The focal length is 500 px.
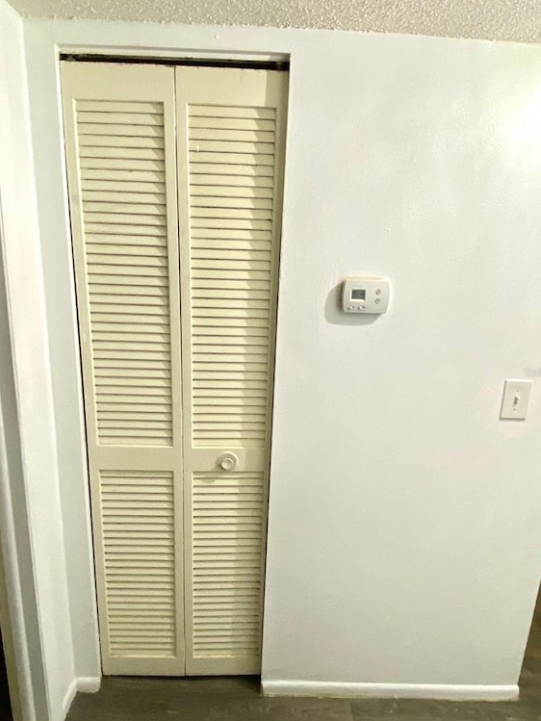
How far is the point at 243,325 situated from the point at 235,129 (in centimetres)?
48

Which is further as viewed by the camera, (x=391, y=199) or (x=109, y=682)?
(x=109, y=682)

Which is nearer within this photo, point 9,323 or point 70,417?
point 9,323

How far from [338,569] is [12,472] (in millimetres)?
944

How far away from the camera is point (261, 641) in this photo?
5.20ft

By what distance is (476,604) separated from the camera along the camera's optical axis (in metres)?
1.54

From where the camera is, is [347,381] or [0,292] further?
[347,381]

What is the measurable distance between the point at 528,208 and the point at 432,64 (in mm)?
420

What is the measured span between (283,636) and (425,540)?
0.53 meters

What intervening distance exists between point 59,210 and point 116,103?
0.95ft

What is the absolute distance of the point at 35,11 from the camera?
1.12 metres

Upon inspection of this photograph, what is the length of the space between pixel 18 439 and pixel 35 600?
455 millimetres

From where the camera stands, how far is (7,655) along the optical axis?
1331 mm

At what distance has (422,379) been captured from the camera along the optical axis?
54.1 inches

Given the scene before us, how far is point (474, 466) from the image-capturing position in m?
1.44

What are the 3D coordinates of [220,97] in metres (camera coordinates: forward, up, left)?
(1.22, 0.63, 0.12)

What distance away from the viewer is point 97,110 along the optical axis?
1.21 metres

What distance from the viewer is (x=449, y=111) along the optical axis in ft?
4.02

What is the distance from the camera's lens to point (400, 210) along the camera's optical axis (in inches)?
50.1

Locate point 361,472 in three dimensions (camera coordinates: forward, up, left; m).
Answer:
(1.43, -0.32, -0.26)

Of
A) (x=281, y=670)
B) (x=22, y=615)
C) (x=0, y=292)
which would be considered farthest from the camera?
(x=281, y=670)

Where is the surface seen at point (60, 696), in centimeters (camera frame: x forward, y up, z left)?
(144, -98, 61)

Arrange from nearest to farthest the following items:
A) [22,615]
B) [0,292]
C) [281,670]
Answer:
[0,292], [22,615], [281,670]
